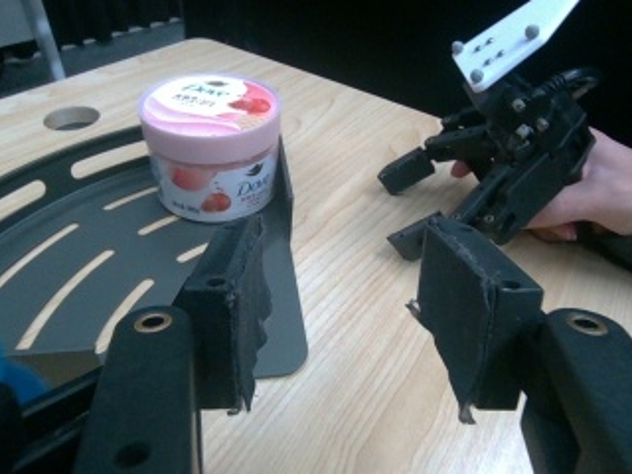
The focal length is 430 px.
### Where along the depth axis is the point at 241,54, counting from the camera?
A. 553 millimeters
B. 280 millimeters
A

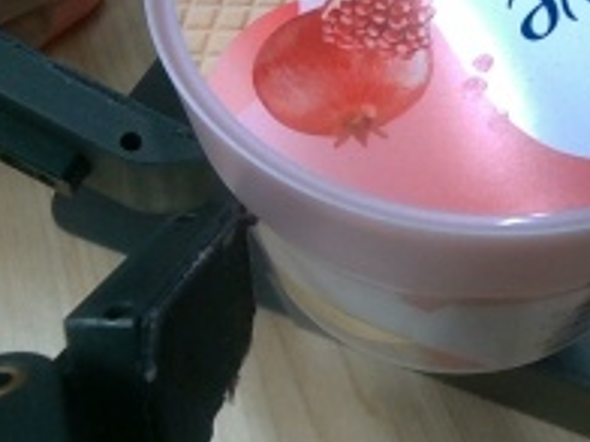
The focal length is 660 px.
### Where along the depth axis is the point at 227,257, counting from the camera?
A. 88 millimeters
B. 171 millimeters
A

